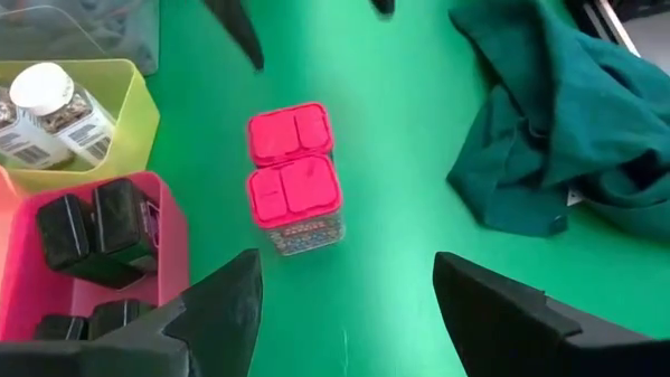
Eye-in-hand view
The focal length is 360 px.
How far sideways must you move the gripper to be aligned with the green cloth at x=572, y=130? 7.5 in to the right.
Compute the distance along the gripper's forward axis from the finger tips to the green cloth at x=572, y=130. 7.5 in.
